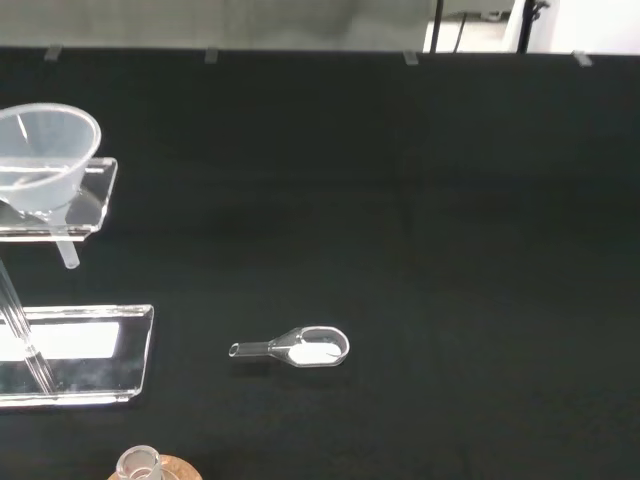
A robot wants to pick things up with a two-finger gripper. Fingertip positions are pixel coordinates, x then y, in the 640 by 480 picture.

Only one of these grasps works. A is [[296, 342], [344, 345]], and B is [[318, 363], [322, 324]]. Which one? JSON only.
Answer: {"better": "B", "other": "too_narrow"}

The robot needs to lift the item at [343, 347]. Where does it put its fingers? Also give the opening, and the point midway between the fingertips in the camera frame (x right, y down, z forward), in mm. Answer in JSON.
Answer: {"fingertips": [[308, 325], [313, 366]], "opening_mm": 45, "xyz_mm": [-11, 95, 555]}

